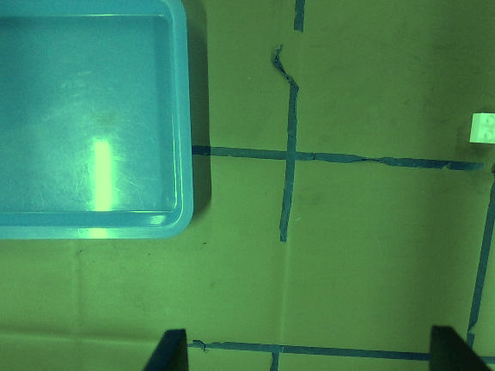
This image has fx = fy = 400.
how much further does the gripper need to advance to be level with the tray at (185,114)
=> 26 cm more.
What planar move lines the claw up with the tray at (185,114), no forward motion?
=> It needs 11 cm to the left and 12 cm up.
